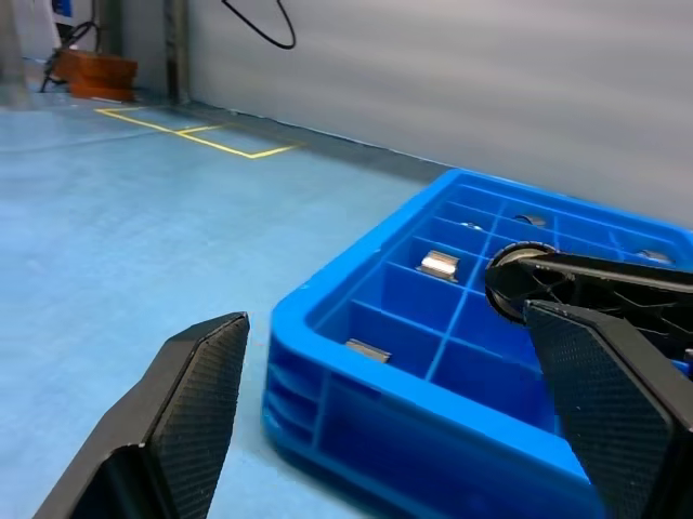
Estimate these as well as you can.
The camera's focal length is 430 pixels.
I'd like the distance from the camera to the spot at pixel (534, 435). Approximately 12.7 cm
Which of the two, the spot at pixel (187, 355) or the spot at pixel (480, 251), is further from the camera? The spot at pixel (480, 251)
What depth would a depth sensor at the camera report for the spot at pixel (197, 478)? Approximately 7.2 cm
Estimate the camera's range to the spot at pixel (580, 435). Approximately 8.1 cm
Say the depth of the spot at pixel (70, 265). Approximately 27.0 cm
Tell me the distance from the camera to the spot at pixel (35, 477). Approximately 15.0 cm
